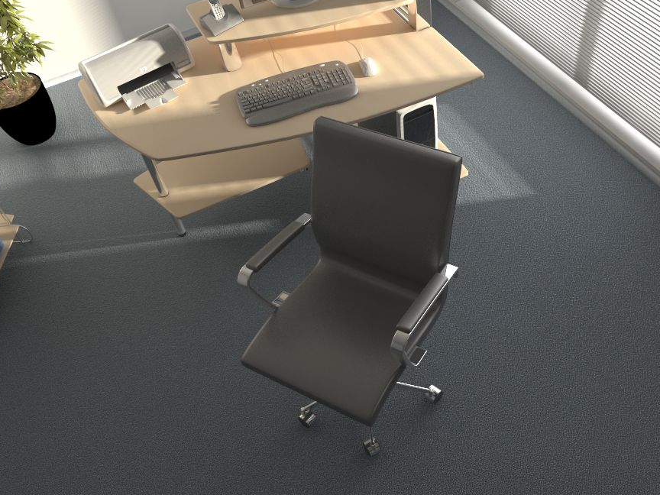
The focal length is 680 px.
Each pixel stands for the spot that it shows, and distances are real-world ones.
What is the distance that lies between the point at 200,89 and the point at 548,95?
1910 millimetres

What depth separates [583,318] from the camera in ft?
8.98

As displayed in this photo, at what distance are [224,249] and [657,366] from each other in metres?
1.93

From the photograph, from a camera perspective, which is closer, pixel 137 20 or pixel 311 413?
pixel 311 413

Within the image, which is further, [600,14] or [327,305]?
[600,14]

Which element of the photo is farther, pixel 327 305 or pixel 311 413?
pixel 311 413

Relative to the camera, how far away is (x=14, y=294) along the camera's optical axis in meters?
3.24

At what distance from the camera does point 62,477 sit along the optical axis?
2.59 metres

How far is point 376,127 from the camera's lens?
3.18 m

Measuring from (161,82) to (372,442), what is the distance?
5.64 feet

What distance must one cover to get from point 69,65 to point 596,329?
11.5 ft

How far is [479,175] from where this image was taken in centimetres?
334

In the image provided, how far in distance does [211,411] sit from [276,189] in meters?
1.24

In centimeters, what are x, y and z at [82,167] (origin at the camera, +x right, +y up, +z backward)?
(-136, 44, -378)

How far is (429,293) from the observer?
2.00m

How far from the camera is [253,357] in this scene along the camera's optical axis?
2189mm

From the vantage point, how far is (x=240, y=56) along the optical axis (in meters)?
2.90

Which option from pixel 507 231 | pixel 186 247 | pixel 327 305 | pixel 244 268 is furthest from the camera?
pixel 186 247

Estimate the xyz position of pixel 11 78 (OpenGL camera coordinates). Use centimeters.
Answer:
(-164, 87, -354)

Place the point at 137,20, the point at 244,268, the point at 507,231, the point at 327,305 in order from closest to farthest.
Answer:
the point at 244,268, the point at 327,305, the point at 507,231, the point at 137,20

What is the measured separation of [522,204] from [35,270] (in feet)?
7.76

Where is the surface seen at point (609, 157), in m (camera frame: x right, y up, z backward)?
(1.37, 0.44, -3.30)

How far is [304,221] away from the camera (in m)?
2.31
